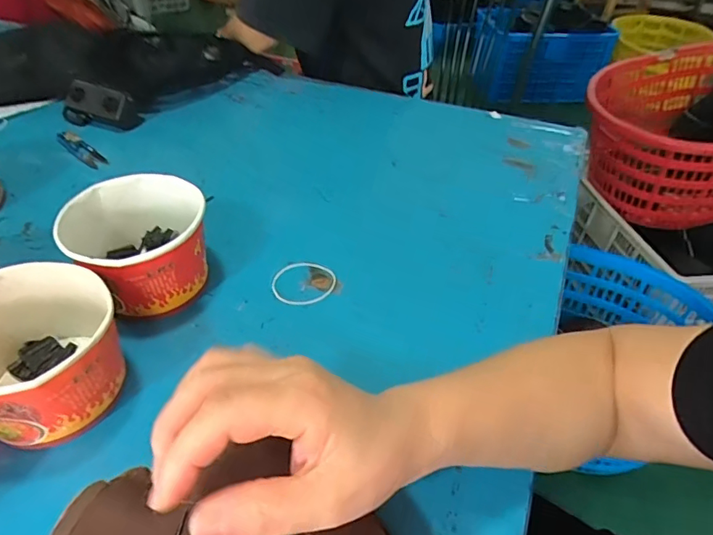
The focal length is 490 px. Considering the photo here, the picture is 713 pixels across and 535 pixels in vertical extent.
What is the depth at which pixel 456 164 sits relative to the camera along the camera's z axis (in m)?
0.629

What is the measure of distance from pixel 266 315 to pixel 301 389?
241 mm

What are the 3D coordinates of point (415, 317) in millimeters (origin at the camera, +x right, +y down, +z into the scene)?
(53, 45, 446)

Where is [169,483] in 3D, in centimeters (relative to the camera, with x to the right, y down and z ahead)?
(-7.4, 8.6, 19.6)

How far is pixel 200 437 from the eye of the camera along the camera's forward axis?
0.198m

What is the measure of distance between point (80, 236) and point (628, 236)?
47.27 inches

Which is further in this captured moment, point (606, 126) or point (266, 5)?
point (266, 5)

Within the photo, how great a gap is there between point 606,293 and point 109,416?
45.02 inches

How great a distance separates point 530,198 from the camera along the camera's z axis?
59.3 centimetres

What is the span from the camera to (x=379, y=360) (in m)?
0.424

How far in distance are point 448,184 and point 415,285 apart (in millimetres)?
172

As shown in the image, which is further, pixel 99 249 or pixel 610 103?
pixel 610 103

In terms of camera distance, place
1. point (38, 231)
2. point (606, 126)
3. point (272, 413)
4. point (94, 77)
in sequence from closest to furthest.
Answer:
1. point (272, 413)
2. point (38, 231)
3. point (94, 77)
4. point (606, 126)

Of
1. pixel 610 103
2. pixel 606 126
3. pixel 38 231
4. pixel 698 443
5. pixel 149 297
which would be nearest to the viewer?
pixel 698 443

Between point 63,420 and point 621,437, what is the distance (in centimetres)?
38.0

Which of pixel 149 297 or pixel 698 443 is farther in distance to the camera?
pixel 149 297

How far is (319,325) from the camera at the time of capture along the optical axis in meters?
0.440

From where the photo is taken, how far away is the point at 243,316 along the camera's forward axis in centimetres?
44.5

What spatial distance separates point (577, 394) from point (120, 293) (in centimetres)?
34.7

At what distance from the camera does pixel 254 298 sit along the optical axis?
46.1 centimetres

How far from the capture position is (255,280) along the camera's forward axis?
47.9cm

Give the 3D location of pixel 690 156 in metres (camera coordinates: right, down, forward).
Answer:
(0.712, -0.236, 1.051)

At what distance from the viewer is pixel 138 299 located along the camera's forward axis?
40.9cm
